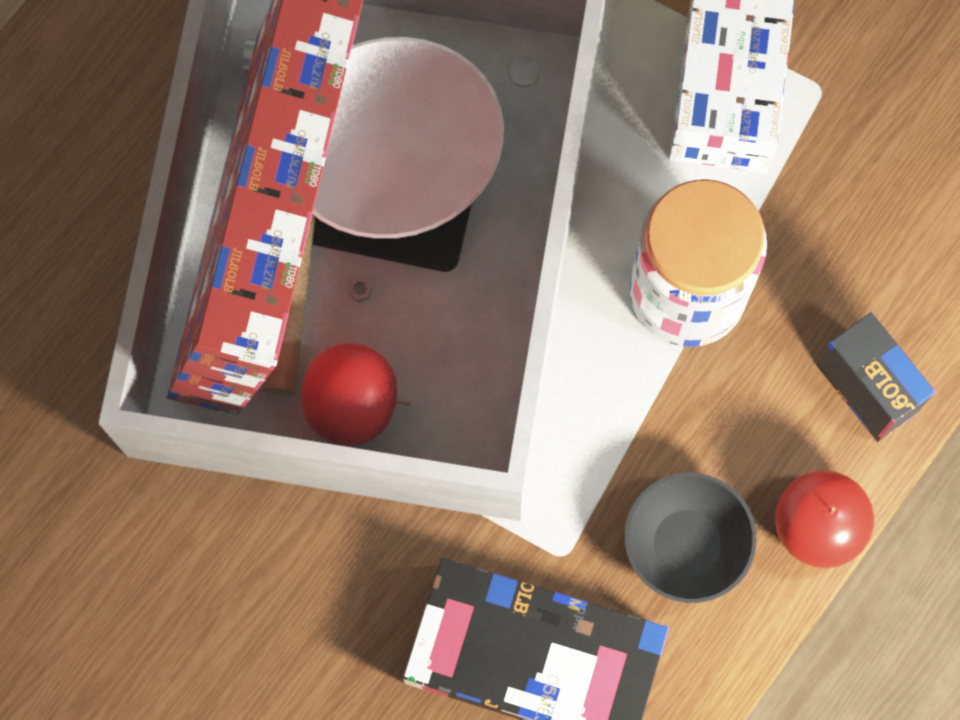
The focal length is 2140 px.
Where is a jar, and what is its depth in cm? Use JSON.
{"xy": [697, 262], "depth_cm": 148.7}
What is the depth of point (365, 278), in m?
1.640
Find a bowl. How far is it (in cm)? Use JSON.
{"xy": [408, 139], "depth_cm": 164.5}
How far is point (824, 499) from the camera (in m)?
1.533
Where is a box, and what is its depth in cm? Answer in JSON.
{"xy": [874, 377], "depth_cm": 154.6}
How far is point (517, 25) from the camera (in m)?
1.684
